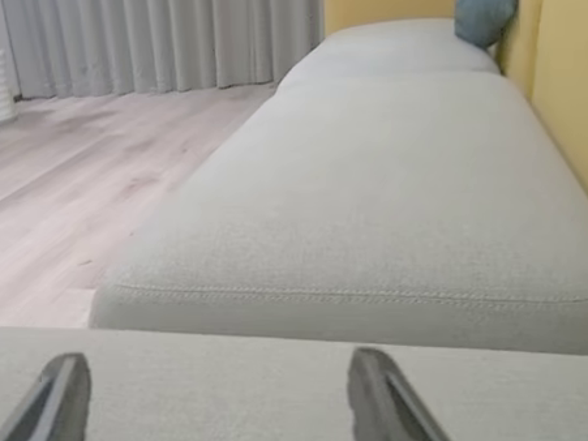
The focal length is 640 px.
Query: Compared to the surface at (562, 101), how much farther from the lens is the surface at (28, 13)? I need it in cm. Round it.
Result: roughly 286 centimeters
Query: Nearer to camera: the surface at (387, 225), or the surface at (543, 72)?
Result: the surface at (387, 225)
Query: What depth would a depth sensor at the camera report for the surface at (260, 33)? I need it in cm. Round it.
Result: roughly 382 centimeters
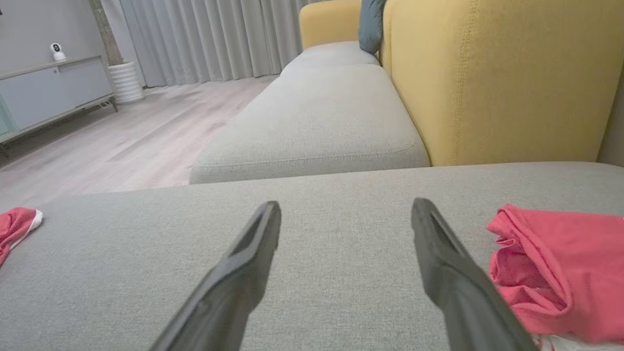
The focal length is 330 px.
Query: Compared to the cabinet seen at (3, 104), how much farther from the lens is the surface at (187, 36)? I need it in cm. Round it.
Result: roughly 173 centimeters
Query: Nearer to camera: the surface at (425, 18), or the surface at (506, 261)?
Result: the surface at (506, 261)
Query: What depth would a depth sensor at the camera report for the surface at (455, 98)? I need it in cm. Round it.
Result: roughly 59 centimeters
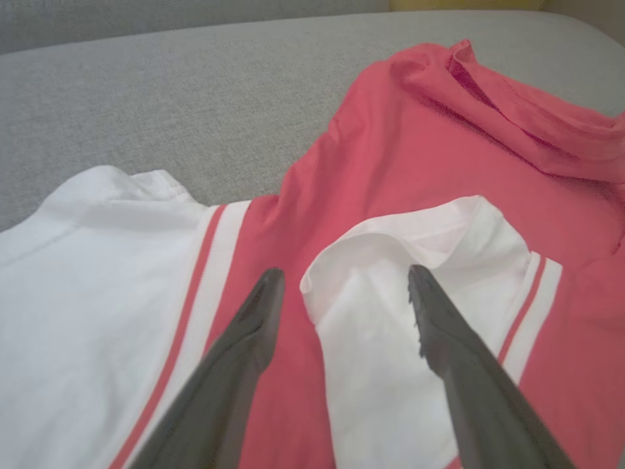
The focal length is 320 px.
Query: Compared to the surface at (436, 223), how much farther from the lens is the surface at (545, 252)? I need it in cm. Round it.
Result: roughly 2 centimeters
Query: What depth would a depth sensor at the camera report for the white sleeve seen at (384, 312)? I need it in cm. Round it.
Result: roughly 13 centimeters
